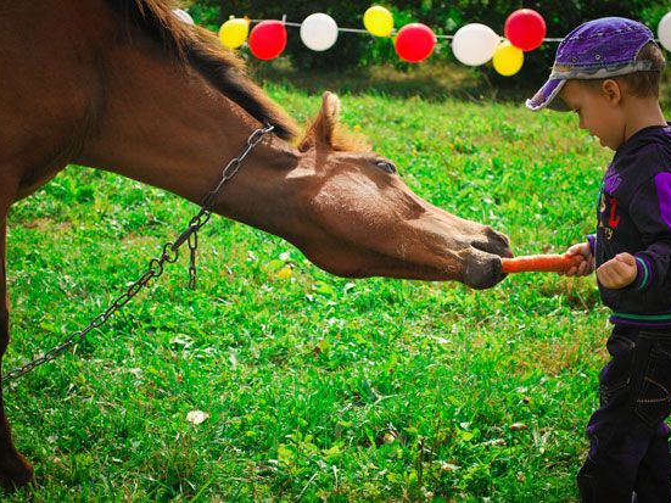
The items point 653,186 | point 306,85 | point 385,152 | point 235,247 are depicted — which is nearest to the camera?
point 653,186

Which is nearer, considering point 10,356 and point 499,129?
point 10,356

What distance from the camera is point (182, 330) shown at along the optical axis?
13.0ft

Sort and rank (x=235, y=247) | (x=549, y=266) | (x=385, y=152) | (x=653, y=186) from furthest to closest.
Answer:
(x=385, y=152), (x=235, y=247), (x=549, y=266), (x=653, y=186)

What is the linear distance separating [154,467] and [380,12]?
253 inches

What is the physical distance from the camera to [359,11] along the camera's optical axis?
10661mm

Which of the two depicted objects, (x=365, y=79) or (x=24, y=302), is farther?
(x=365, y=79)

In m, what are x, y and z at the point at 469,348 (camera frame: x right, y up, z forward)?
(0.74, -0.54, 3.64)

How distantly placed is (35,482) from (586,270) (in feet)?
8.08

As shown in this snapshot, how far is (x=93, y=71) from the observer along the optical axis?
2404mm

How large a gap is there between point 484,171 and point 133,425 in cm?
428

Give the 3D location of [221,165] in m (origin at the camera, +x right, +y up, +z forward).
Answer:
(-0.45, 0.34, 2.59)

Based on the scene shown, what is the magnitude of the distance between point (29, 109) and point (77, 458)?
1.49m

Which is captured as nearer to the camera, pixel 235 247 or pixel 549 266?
pixel 549 266

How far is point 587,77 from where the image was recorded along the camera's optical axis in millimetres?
2157

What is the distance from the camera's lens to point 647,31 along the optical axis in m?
2.14

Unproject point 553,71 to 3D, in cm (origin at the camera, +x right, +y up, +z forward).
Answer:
(76, 63, 229)

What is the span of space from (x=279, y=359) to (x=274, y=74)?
8.03 m

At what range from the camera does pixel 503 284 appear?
14.5 ft

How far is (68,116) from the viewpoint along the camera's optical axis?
231 cm

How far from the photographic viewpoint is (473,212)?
5.31m

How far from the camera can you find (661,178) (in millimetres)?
2000

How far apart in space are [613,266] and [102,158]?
190 cm
